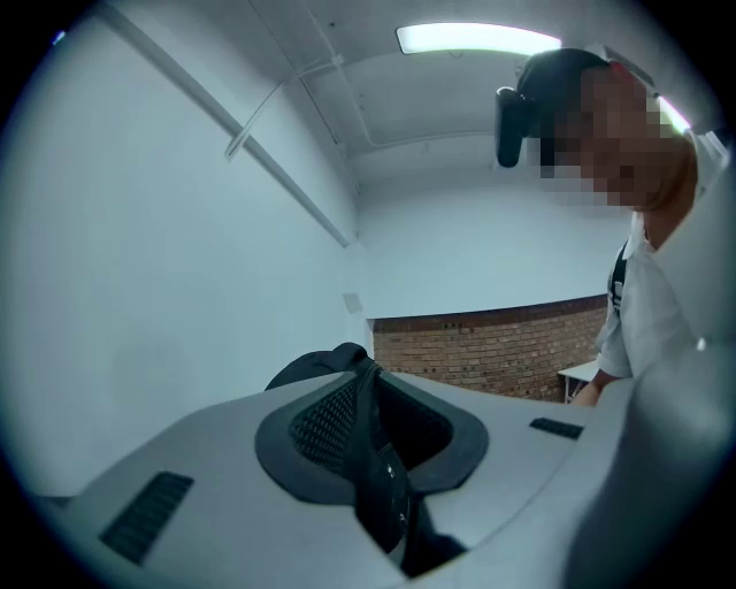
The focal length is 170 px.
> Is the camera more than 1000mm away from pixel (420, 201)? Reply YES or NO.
YES
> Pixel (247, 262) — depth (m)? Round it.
Approx. 0.68m
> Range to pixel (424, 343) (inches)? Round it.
Approx. 61in
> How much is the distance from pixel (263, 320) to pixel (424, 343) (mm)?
Approx. 1356mm
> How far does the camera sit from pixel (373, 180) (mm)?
Approx. 1979mm
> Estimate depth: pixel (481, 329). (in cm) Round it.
Approx. 141cm
